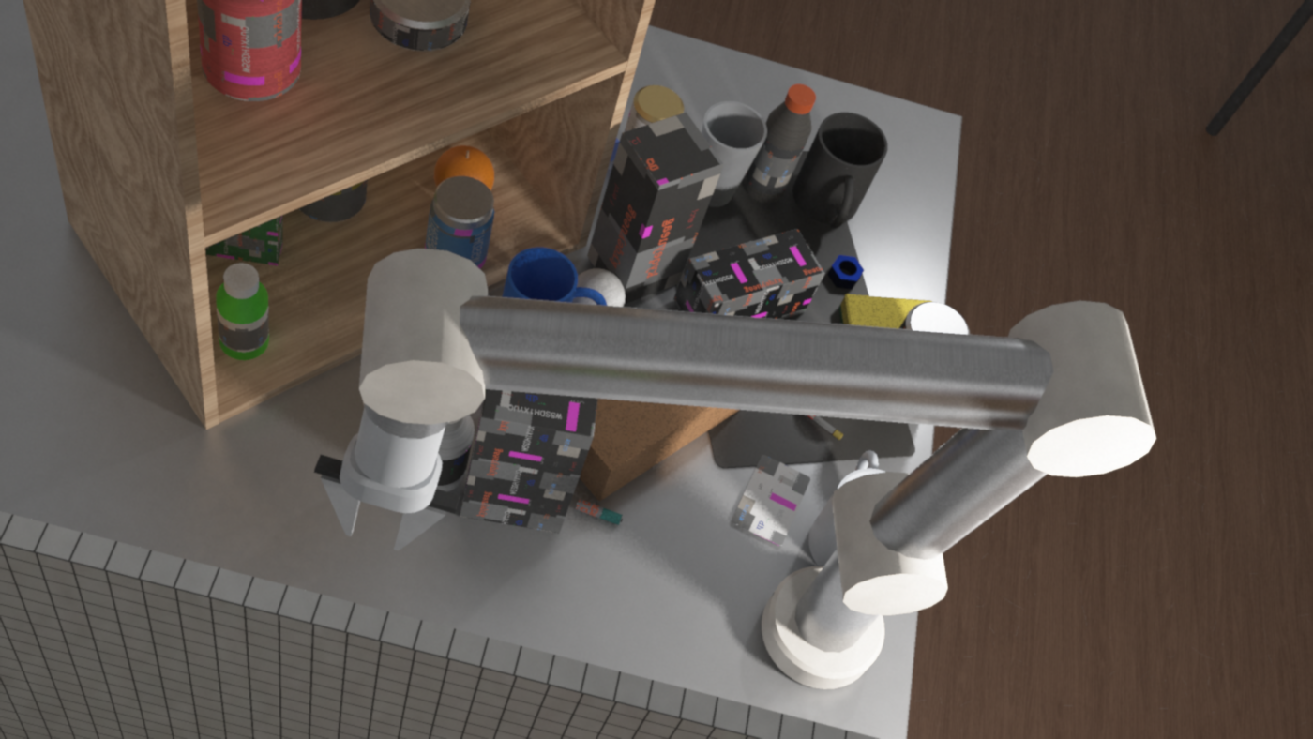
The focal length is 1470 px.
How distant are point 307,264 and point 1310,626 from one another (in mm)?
1776

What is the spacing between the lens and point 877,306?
61.56 inches

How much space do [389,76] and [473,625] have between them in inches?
19.10

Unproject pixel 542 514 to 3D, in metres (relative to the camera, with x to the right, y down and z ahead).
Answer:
(-0.104, 0.132, 1.344)

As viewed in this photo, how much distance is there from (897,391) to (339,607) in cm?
38.7

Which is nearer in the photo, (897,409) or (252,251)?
(897,409)

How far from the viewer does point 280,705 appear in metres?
1.009

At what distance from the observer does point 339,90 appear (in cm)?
122.9

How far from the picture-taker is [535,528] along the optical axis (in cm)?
136.9

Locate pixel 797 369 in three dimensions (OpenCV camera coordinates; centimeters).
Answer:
(9.4, 0.0, 98.1)

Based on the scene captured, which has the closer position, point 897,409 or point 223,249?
point 897,409

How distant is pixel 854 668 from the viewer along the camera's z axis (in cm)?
132.6

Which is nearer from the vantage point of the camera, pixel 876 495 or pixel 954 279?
pixel 876 495

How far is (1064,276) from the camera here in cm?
269.3

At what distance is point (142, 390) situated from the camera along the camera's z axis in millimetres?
1363

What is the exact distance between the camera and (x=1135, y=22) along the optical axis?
3120 mm

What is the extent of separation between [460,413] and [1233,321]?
6.862 feet
